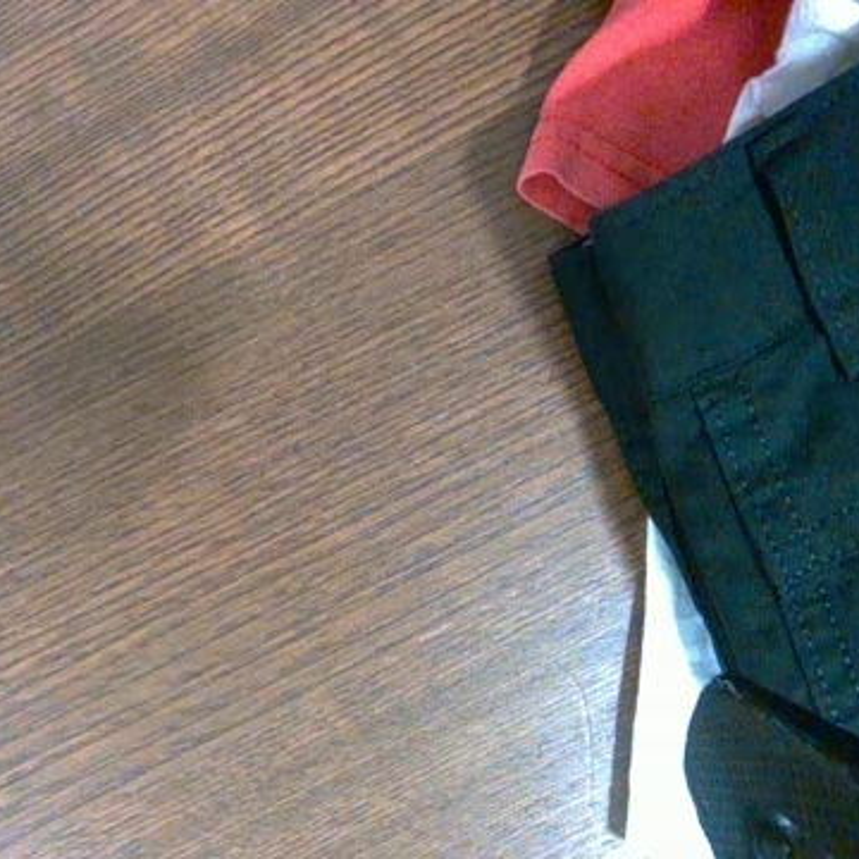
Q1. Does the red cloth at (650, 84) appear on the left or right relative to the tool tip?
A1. Aligning the TCP with the red cloth requires a shift to the right.

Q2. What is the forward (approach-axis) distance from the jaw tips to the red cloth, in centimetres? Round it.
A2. The approach-axis offset between the TCP and the red cloth is 12 centimeters.

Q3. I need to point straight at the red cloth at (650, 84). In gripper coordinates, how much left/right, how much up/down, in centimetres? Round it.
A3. To line the gripper up with the red cloth at (650, 84) in its own frame, it should move 7 centimeters right and 7 centimeters up.

